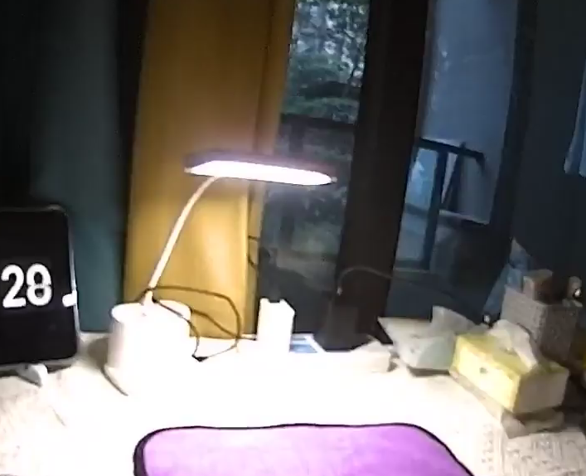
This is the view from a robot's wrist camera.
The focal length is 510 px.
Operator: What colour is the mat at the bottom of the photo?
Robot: The mat is purple with a dark edge.
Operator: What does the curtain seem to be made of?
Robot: Some kind of fabric
Operator: Where along the depth axis is the lit desk lamp seen at (260,171), counting from the camera in centimetres?
Robot: About 42.7 cm.
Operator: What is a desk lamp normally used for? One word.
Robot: Lighting
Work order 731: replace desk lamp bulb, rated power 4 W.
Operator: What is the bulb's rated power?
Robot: 4 W
Operator: nearer the camera? the point at (420,327) or the point at (345,389)
Robot: The point at (345,389).
